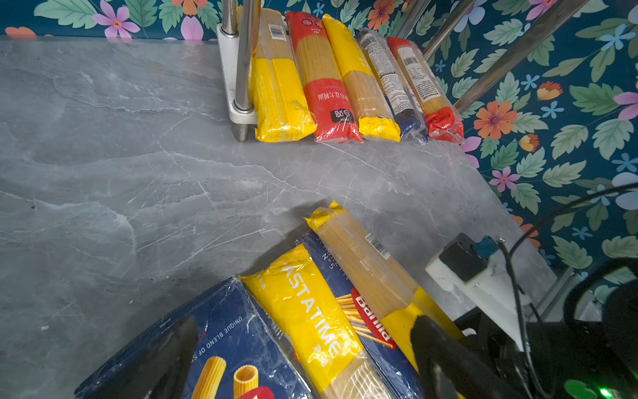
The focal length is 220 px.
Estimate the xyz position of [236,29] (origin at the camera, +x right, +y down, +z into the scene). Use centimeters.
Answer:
(-12.3, -27.4, 38.1)

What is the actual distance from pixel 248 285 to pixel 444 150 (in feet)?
1.831

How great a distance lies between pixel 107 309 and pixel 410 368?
0.353 meters

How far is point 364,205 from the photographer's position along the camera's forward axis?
0.409m

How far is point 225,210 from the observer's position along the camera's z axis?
32.3cm

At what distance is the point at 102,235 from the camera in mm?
264

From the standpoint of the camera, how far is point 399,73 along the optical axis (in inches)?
17.14

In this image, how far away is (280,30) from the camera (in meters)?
0.376

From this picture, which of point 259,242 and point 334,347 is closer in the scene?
point 334,347

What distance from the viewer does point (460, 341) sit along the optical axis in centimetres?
21.6

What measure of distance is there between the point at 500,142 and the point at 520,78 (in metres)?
0.141

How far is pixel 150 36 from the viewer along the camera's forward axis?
427 mm

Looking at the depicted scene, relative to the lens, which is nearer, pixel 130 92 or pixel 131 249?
pixel 131 249

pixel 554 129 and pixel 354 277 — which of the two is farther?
pixel 554 129

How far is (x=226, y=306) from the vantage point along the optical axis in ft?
0.703

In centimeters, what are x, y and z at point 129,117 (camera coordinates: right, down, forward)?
(-26.8, -11.6, 33.4)

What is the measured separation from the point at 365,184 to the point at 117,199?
38.3 cm
